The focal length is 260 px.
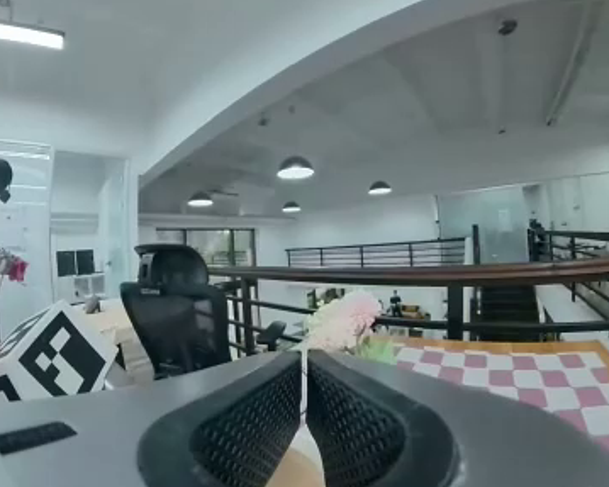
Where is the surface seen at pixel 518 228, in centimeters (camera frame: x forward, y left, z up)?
(455.7, -460.8, 26.2)

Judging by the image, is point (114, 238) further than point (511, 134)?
No

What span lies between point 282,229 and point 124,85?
513.3 centimetres

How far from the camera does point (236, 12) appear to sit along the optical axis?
1677 millimetres

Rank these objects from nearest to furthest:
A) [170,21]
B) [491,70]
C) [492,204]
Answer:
[170,21]
[491,70]
[492,204]

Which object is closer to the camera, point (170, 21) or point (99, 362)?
point (99, 362)

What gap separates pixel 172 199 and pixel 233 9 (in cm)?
418.5

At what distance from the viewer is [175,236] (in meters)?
5.65

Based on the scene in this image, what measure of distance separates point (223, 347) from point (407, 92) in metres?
4.16

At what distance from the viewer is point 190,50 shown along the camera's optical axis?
215.7 cm

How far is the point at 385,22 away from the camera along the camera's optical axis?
0.96 metres

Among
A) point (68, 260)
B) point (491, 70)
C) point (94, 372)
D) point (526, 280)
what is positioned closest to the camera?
point (94, 372)

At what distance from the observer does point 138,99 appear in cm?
277.2

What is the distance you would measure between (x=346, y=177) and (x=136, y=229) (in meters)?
4.66

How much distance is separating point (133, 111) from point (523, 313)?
23.369ft

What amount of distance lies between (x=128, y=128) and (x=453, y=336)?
3.88 m

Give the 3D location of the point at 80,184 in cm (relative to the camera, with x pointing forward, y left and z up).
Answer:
(350.2, 389.0, 97.0)

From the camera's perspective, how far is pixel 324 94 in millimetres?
3476

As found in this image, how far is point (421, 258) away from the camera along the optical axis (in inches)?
217.61

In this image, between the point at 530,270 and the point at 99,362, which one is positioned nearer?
the point at 99,362

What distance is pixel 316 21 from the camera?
1180 millimetres

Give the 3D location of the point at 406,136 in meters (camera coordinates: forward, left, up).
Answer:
(4.824, -2.128, 2.205)

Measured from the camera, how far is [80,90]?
220.1cm
